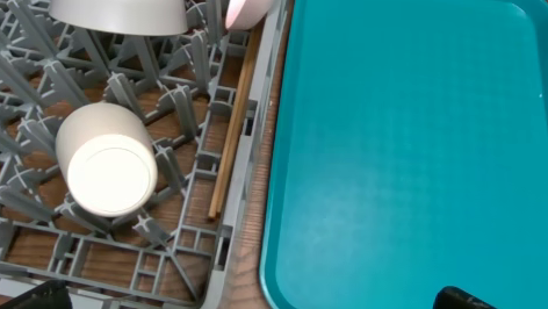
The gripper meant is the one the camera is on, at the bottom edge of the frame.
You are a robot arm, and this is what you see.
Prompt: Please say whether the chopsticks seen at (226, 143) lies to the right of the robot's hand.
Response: no

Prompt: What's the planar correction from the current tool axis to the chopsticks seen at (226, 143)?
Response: left: 0.024 m, down: 0.059 m

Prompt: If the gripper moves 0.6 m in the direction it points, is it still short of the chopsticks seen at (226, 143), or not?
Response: no

